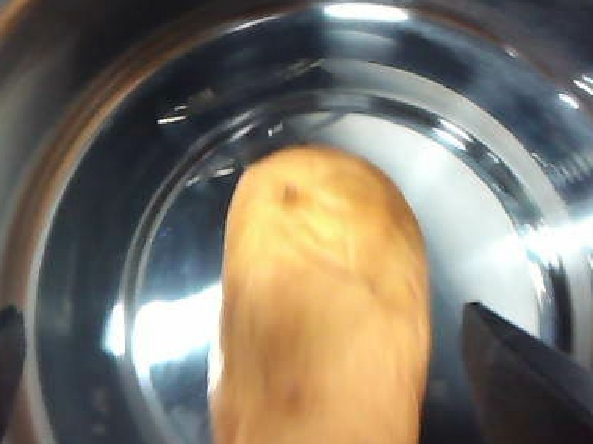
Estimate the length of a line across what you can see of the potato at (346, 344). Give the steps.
Physical size ≈ 4.7 cm
Endpoints: (220, 333), (428, 352)
Size in pixels = √((428 - 220)² + (352 - 333)²) = 209 px
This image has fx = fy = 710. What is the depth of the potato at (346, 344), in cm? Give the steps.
Distance = focal length · physical size / size in pixels = 710 · 4.7 / 209 = 16.0 cm
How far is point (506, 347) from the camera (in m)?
0.107
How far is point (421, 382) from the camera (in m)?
0.159
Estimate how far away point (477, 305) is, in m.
0.126
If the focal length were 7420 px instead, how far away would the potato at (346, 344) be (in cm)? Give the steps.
Distance = focal length · physical size / size in pixels = 7420 · 4.7 / 209 = 166.9 cm
